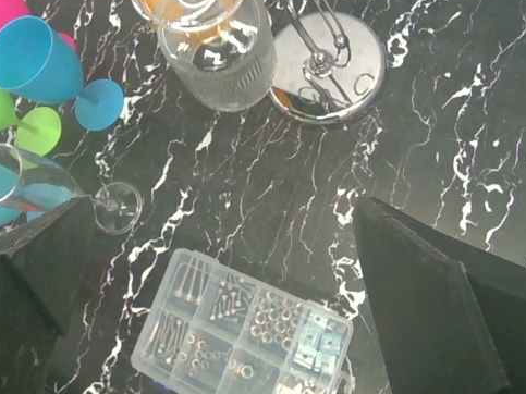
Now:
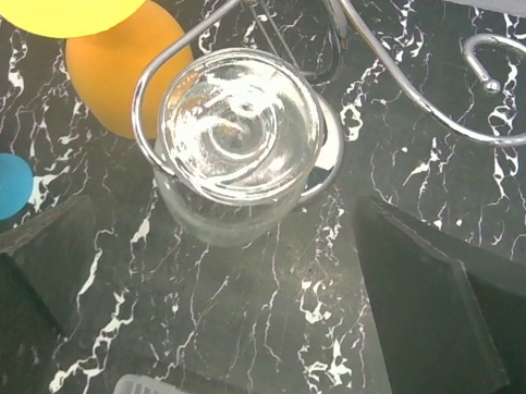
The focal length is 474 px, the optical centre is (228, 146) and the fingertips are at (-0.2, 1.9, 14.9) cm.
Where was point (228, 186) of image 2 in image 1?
[183, 25]
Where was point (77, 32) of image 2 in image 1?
out of view
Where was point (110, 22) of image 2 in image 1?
out of view
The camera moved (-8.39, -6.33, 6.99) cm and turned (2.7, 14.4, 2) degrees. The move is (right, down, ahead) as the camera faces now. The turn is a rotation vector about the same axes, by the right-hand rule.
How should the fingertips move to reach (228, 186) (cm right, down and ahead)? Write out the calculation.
Match in image 1: (183, 25)
Lens distortion: small
With the camera's turn undone = (183, 25) rotated by (-2.7, -14.4, -2) degrees = (54, 46)
Parallax in x = 54 - 228 = -174 px
Pixels from centre = 54 - 228 = -174 px
Depth = (focal length · move right - pixels from centre · move ahead) / parallax = (474 · (-8.39) - (-174) · 6.99) / (-174) = (-3976.86 - (-1216.26)) / (-174) = -2760.6 / (-174) = 15.9 cm
Right of the camera = (x - centre x) · depth / focal length = (228 - 228) · 15.9 / 474 = 0.0 cm
Down from the camera = (y - centre y) · depth / focal length = (186 - 146) · 15.9 / 474 = 1.3 cm
From the fingertips = (right, down, depth) - fingertips = (0.0, 1.3, 15.9) - (-0.2, 1.9, 14.9) = (0.2, -0.6, 1.0) cm
Between the fingers? maybe
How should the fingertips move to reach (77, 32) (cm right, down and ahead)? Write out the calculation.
Match in image 1: out of view, so can't triangulate
Estimated depth ≈ 17.9 cm
Right of the camera = (x - centre x) · depth / focal length = (77 - 228) · 17.9 / 474 = -5.7 cm
Down from the camera = (y - centre y) · depth / focal length = (32 - 146) · 17.9 / 474 = -4.3 cm
From the fingertips = (right, down, depth) - fingertips = (-5.7, -4.3, 17.9) - (-0.2, 1.9, 14.9) = (-5.5, -6.2, 3.0) cm
Between the fingers? no
